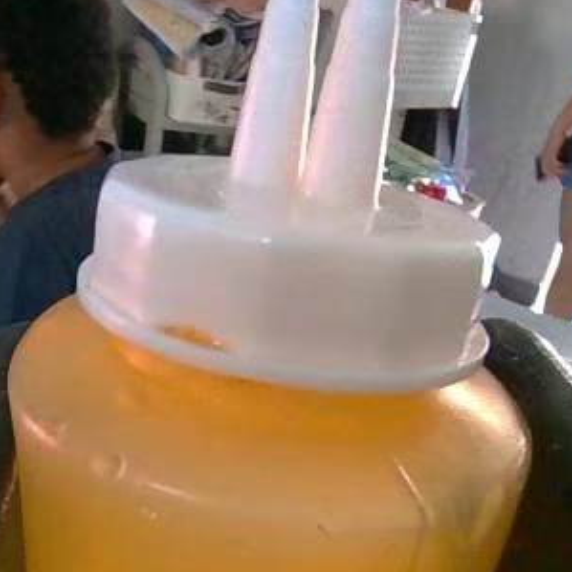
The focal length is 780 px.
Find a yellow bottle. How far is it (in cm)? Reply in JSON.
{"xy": [274, 448], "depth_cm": 5.9}
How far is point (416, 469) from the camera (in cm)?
6.0
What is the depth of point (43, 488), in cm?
6.3
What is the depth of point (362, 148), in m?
0.065
